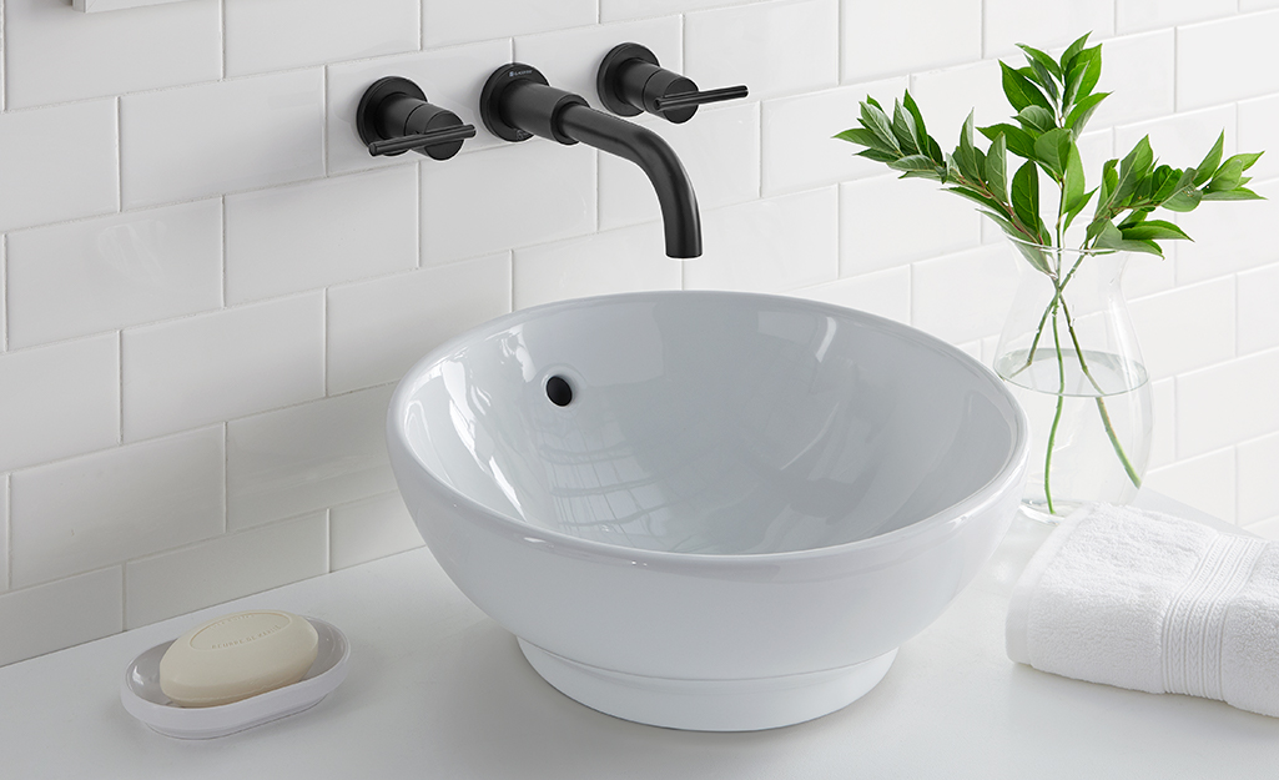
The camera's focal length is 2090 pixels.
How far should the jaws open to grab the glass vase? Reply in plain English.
About 0.10 m.
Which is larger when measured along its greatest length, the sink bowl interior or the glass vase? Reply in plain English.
In real life, the sink bowl interior.
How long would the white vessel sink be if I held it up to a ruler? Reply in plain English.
0.40 m or so.
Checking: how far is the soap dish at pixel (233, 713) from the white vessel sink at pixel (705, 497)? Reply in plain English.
roughly 0.37 m
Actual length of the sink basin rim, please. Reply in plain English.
Roughly 0.36 m at its longest.
